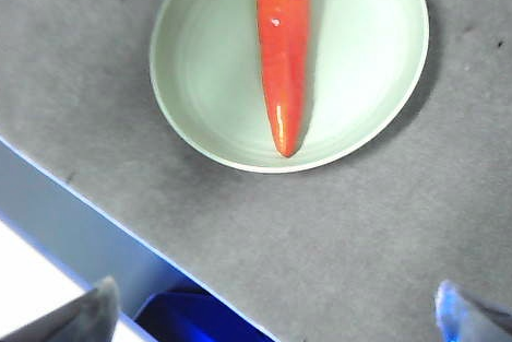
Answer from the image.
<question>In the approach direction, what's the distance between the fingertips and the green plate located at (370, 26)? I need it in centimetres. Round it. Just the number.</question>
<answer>27</answer>
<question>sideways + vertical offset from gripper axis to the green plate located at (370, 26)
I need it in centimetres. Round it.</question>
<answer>right 7 / up 6</answer>
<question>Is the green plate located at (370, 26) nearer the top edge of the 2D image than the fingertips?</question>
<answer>yes</answer>
